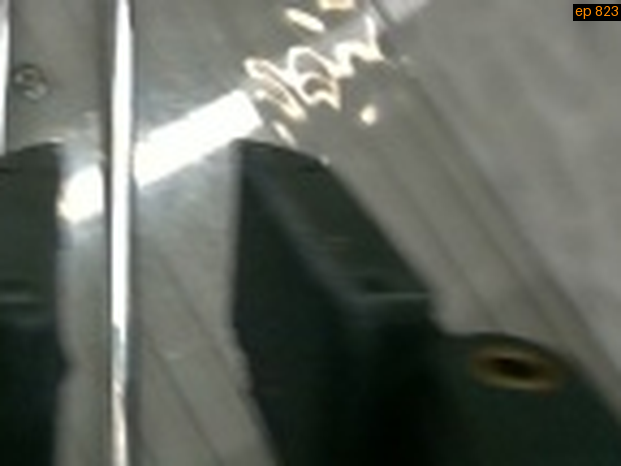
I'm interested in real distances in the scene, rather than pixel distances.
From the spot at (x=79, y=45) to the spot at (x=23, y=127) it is 2.1 centimeters.
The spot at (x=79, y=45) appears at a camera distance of 18.4 centimeters.
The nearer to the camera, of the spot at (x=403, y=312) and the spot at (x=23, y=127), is the spot at (x=403, y=312).
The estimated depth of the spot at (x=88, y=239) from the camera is 17.5 centimeters.
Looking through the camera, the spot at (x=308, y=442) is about 8.6 centimeters away.
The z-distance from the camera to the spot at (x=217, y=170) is 18.8 centimeters.
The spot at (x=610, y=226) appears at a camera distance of 18.5 centimeters.
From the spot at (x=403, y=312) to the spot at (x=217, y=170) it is 11.3 centimeters.
